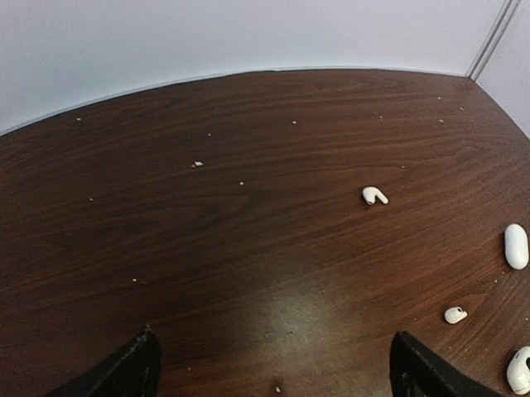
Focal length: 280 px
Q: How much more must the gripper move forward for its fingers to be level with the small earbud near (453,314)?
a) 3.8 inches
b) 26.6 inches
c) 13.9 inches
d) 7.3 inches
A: a
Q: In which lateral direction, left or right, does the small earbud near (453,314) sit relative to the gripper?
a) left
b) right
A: b
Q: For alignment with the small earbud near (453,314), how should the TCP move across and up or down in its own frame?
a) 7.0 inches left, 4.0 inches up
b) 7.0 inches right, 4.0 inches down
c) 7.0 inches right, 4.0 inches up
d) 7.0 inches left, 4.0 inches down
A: b
